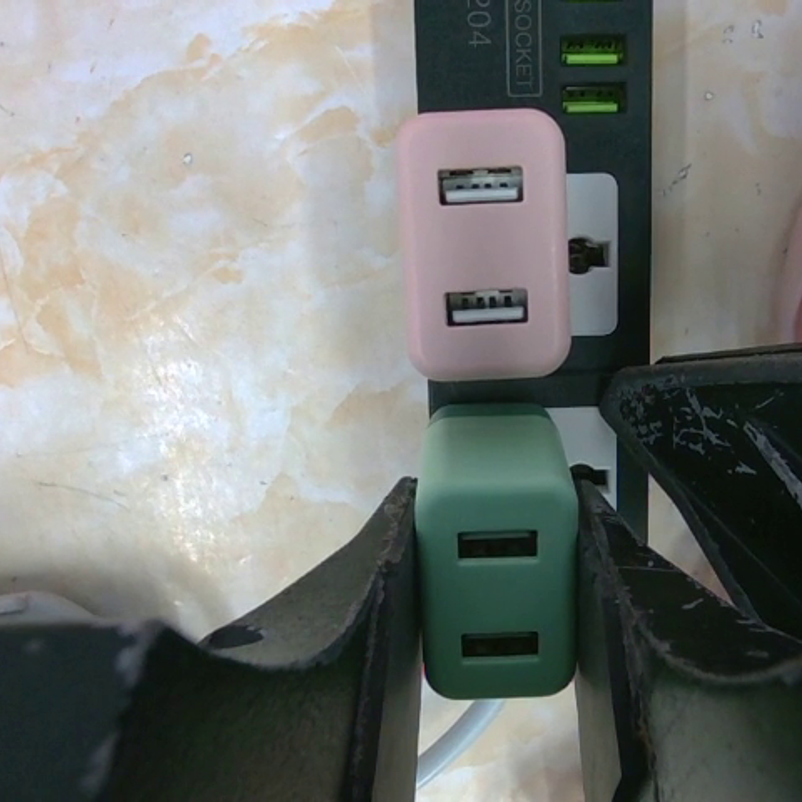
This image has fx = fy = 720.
**Question:** If the photo were rotated a quarter turn clockwise, would the black power strip end up nearer the top or bottom?
**Answer:** bottom

**Question:** Taking x to grow rightward, would the offset dx = x_centre - x_object for the black power strip be positive or negative?
**Answer:** negative

